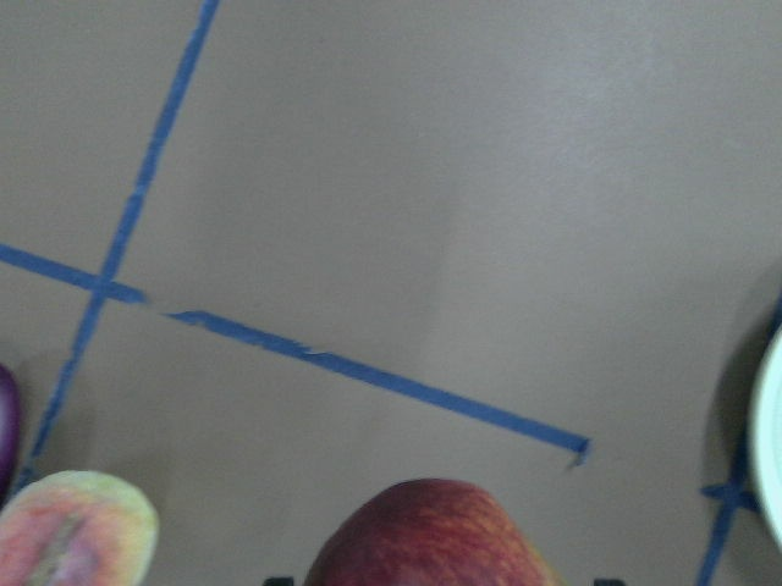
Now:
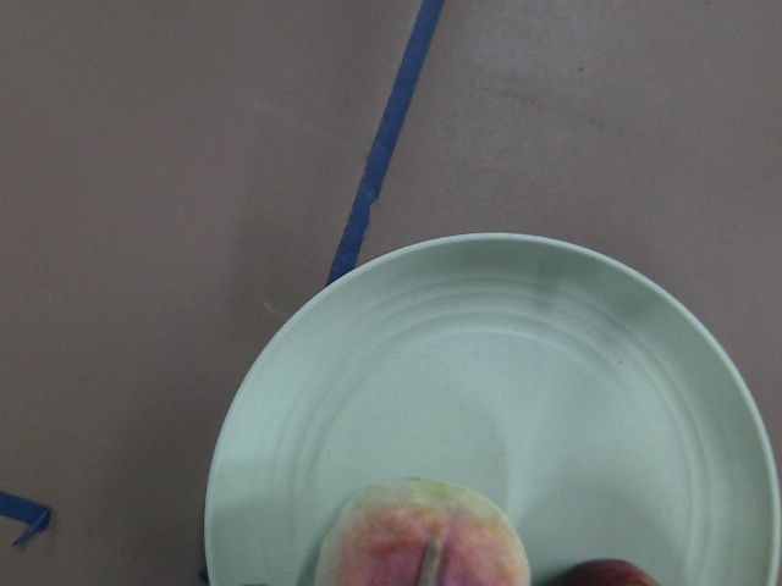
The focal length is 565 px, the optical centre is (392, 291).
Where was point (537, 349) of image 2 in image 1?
out of view
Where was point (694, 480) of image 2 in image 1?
out of view
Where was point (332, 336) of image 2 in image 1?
out of view
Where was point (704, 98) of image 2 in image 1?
out of view
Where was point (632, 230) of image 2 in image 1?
out of view
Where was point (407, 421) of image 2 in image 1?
out of view
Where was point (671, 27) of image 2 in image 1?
out of view
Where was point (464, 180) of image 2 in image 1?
out of view
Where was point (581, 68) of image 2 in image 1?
out of view
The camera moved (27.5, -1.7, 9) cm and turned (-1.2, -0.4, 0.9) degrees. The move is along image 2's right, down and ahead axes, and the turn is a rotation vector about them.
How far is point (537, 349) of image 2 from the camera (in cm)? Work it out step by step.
Same point in image 1: out of view, so can't triangulate
Depth by eye: about 25.0 cm
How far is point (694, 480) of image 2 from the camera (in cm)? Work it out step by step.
Same point in image 1: out of view, so can't triangulate
Depth by eye: about 24.2 cm
